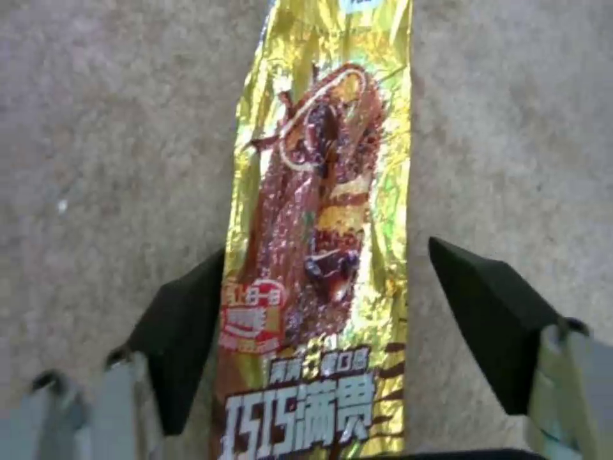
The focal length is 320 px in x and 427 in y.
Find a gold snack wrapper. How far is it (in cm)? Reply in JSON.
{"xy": [310, 381], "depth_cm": 11.7}
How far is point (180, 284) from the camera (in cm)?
10.5
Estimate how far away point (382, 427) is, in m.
0.119
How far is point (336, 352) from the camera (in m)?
0.119
